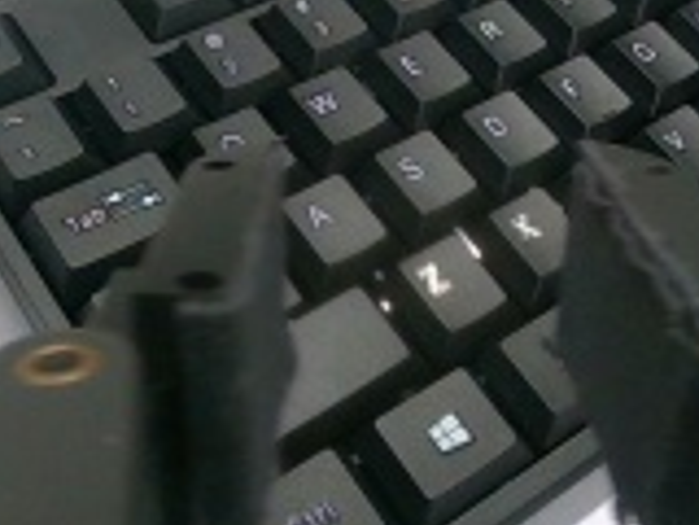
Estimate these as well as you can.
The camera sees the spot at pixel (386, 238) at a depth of 15.2cm.
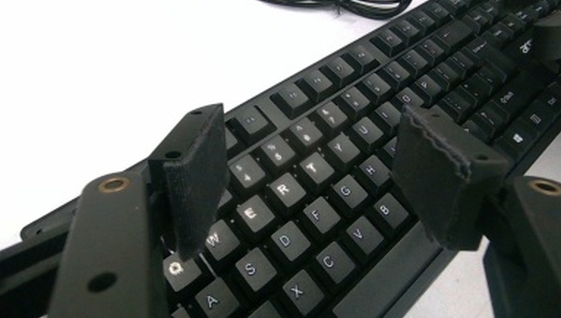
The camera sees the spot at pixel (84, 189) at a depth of 7.5cm.
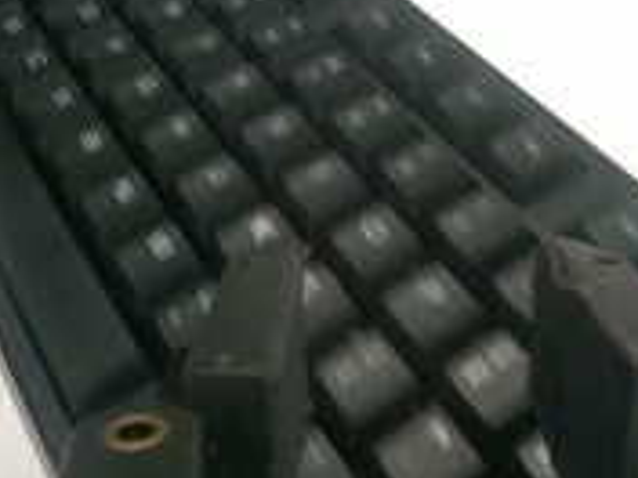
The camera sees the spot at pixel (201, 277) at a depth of 15.8cm.
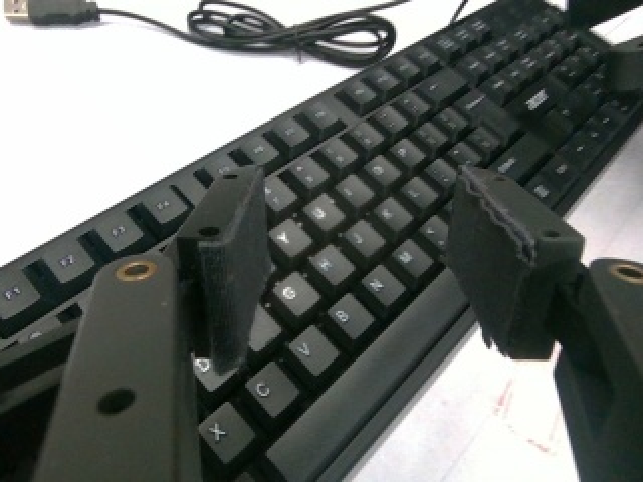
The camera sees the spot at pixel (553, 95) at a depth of 25.9cm.
